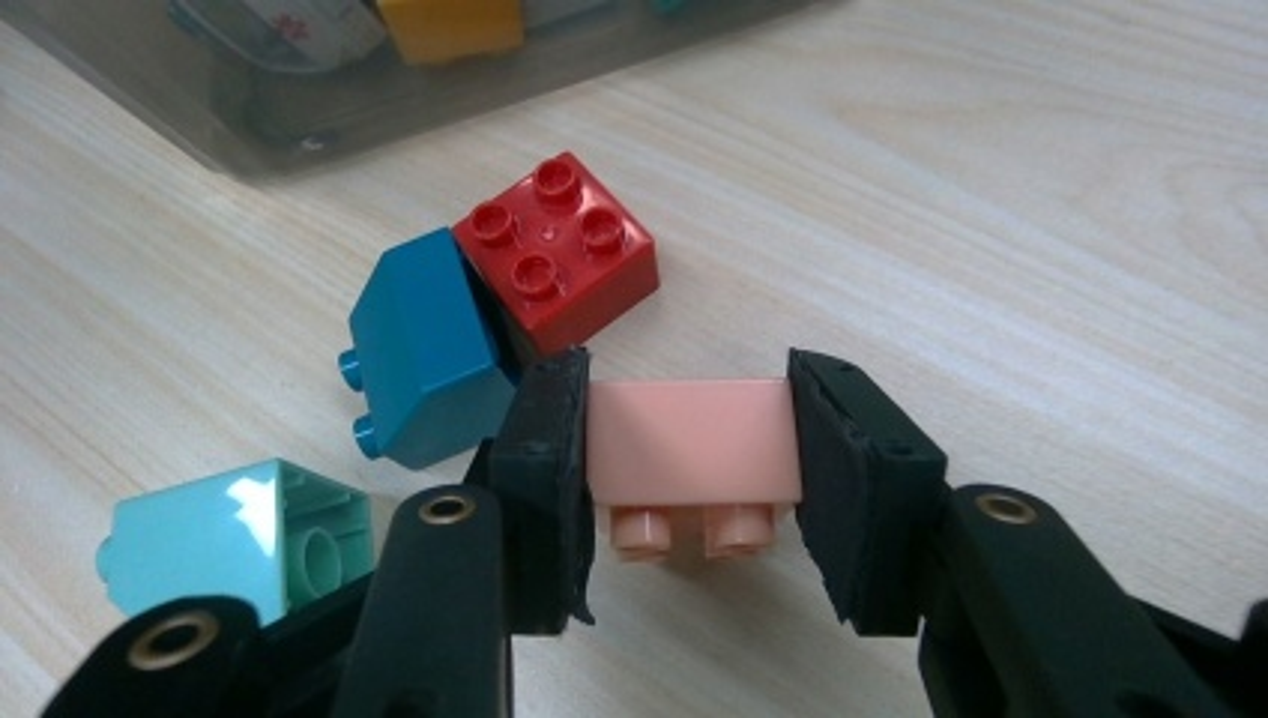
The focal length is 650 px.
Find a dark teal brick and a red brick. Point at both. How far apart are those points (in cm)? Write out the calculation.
Dark teal brick: pixel (426, 348), depth ≈ 11.2 cm
Red brick: pixel (560, 258), depth ≈ 13.1 cm
Offset in the image plane ≈ 2.8 cm
Depth offset = 13.1 − 11.2 = 1.9 cm
Straight-line distance = √(offset in the image plane² + depth offset²) = √(2.8² + 1.9²) = 3.4 cm
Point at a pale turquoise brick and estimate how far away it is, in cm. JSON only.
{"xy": [240, 539], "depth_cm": 10.3}
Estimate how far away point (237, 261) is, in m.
0.164
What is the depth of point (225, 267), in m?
0.164
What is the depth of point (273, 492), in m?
0.106
